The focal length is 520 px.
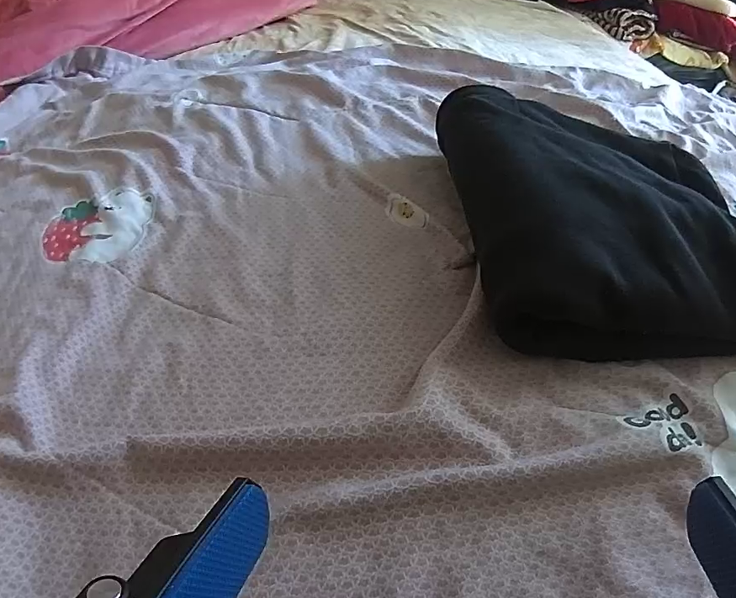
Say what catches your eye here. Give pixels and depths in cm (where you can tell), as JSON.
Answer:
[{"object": "black garment", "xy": [602, 227], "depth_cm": 22.7}, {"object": "pink blanket", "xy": [13, 52]}, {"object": "lilac bedspread", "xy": [306, 396], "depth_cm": 22.1}]

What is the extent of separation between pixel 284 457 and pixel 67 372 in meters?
0.128

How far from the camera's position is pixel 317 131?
1.397 ft

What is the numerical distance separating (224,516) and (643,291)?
19.9 centimetres

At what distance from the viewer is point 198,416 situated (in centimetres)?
21.1

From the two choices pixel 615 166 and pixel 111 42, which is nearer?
pixel 615 166

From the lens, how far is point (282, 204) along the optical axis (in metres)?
0.344

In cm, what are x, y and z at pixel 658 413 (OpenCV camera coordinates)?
(12.9, 5.1, 20.2)

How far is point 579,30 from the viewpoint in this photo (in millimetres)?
1079

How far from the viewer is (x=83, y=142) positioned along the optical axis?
1.404 feet

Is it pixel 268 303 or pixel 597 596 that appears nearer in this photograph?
pixel 597 596

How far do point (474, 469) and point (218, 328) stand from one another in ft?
0.474

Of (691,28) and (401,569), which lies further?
(691,28)

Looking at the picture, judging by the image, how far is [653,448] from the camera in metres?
0.179

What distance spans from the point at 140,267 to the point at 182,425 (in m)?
0.123

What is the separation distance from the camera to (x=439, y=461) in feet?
0.617

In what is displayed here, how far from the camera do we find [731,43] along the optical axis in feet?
4.429

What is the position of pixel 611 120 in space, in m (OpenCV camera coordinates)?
(0.239, -0.189, 0.467)
